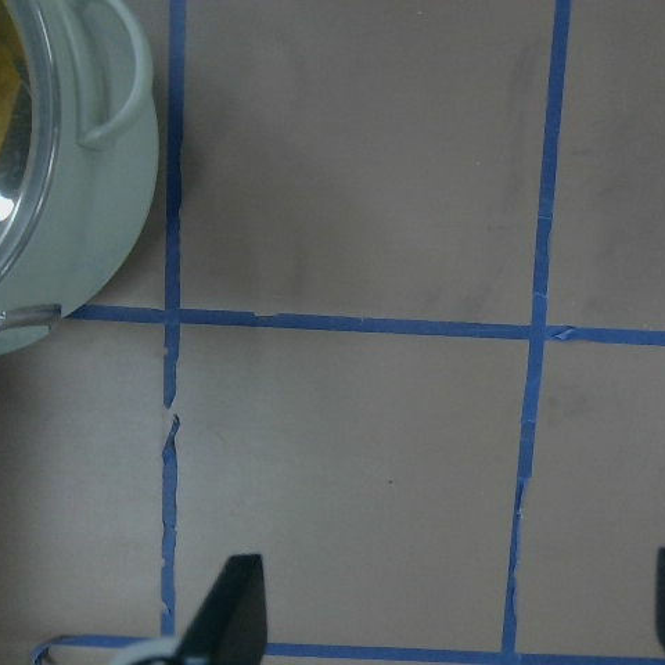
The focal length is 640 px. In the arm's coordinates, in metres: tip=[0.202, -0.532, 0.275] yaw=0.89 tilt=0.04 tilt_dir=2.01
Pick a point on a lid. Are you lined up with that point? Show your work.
Lid: pixel (10, 90)
Going straight down, the gripper lands at: (422, 393)
Offset right in the picture ≈ -0.236 m
Offset up in the picture ≈ 0.191 m
Picture right, in the arm's axes = (cos(yaw), sin(yaw)) = (cos(0.89), sin(0.89)) = (0.629, 0.777)
Picture up, in the arm's axes = (-sin(yaw), cos(yaw)) = (-0.777, 0.629)
Move = offset right × picture right + offset up × picture up = -0.236 × (0.629, 0.777) + 0.191 × (-0.777, 0.629) = (-0.297, -0.063) m
Goal = tip + move = (0.202, -0.532) + (-0.297, -0.063) = (-0.095, -0.595) m
Length of the move = √((-0.297)² + (-0.063)²) = 0.304 m
Lined up (within 0.02 m)? 0.304 ≥ 0.02, so no
